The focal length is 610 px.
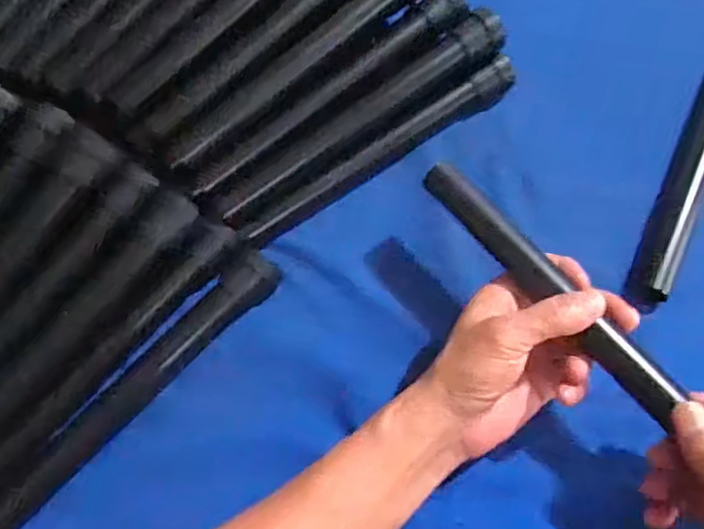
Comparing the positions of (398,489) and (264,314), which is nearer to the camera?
(398,489)

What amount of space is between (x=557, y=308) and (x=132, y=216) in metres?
0.286

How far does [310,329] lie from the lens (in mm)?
443

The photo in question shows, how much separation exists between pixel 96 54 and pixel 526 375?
0.380 meters

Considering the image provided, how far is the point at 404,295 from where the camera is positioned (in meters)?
0.436

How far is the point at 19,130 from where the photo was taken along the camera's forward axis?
0.429m

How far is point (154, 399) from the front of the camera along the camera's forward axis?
0.433 metres

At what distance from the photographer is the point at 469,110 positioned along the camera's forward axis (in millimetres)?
476

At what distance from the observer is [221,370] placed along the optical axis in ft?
1.447

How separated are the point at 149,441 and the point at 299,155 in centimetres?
22.1

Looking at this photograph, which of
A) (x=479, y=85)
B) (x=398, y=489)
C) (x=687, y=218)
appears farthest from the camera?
(x=479, y=85)

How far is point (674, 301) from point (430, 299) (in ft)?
1.505

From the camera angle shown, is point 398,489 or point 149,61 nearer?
point 398,489

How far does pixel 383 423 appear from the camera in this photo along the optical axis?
0.362 metres

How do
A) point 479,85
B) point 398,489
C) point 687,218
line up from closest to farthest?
1. point 398,489
2. point 687,218
3. point 479,85

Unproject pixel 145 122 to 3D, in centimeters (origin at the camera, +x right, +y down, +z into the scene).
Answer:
(-14.2, -10.0, 43.6)

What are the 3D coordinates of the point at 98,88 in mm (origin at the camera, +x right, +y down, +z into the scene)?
(-177, -125, 445)

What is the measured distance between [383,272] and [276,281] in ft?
0.253

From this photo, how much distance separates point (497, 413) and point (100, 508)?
0.862 feet

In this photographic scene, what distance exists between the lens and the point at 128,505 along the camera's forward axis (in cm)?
42.1

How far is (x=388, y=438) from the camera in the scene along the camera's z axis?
35.8cm

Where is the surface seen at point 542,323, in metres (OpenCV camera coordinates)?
(0.108, 0.033, 0.340)
